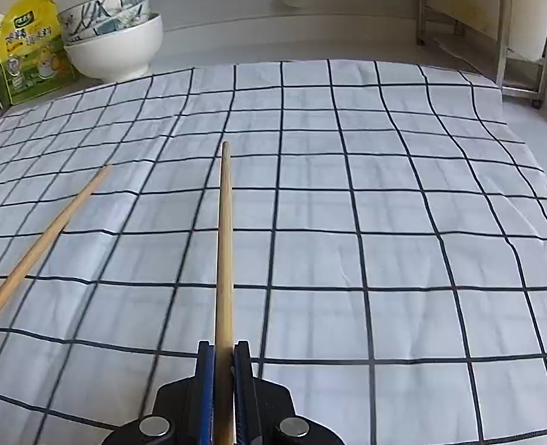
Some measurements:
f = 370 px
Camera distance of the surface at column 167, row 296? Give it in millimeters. approx. 175 mm
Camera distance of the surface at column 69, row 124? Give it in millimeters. approx. 348 mm
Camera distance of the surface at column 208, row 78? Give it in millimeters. approx. 356 mm
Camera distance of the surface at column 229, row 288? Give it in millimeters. approx. 139 mm
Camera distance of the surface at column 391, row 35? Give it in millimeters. approx. 496 mm
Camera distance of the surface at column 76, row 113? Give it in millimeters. approx. 359 mm
